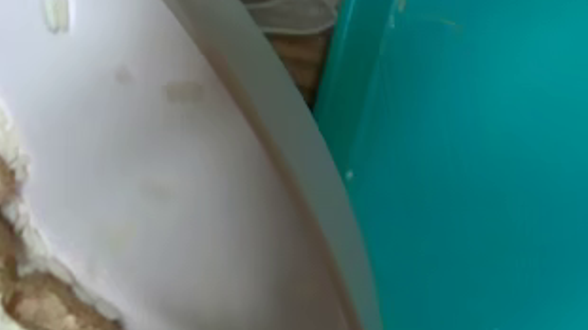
Q1. Is the point at (162, 258) set back farther from the camera than the point at (545, 196)? Format: JSON
A1. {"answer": false}

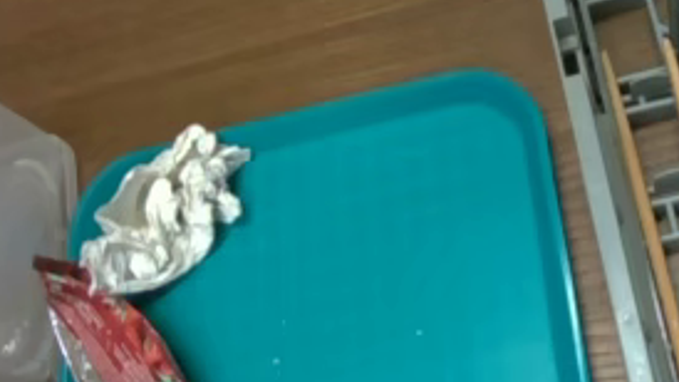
Q2. Is the point at (623, 231) set back farther from the camera than the point at (380, 169)? Format: JSON
A2. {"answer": false}

